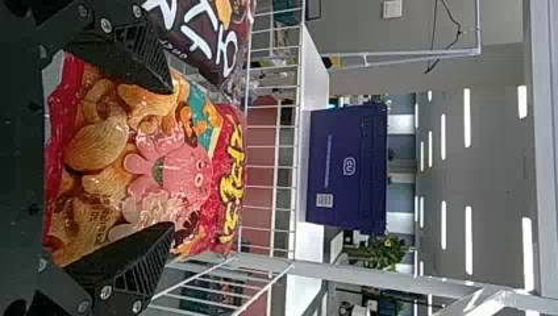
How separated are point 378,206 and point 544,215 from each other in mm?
845

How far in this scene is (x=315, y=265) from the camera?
1.116 ft

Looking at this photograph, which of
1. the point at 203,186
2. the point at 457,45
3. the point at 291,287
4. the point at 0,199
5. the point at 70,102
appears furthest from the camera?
the point at 457,45

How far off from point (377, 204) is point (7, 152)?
112.5 cm

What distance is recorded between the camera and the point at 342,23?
213.3 cm

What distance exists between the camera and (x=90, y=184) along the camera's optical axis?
0.516 ft

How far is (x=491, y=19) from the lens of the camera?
1777 mm

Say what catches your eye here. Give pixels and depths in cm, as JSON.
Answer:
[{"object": "red bag", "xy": [167, 173], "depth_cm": 19.7}]

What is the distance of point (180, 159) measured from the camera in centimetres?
20.9

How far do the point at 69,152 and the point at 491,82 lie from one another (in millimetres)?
2889

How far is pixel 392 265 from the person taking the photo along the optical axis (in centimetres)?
773.0

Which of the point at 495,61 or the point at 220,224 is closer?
the point at 220,224

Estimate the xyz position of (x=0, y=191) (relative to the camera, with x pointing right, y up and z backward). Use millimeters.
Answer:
(-81, -10, -81)

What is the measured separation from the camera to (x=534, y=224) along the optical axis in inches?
10.93

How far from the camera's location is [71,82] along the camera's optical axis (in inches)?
6.26

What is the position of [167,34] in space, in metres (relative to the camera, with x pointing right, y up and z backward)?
(-0.090, 0.095, -0.221)

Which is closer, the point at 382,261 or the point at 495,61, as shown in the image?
the point at 495,61

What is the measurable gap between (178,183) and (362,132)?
1046 mm
